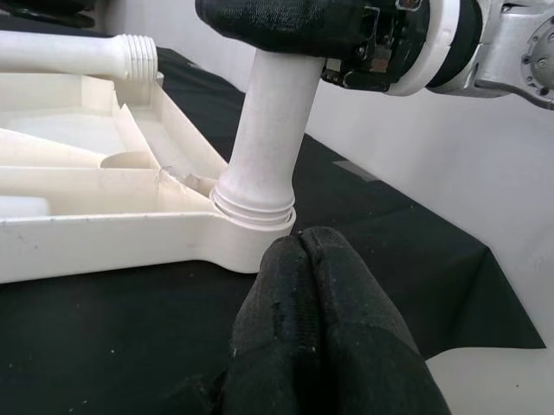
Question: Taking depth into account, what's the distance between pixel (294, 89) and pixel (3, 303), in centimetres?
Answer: 18.0 centimetres

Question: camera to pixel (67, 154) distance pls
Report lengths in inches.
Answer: 8.5 inches

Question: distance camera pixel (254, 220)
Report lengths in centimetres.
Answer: 21.7 centimetres

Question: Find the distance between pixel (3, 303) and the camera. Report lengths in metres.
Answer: 0.171 metres

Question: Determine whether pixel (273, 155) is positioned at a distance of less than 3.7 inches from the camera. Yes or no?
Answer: No

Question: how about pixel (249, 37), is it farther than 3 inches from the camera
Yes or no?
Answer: Yes

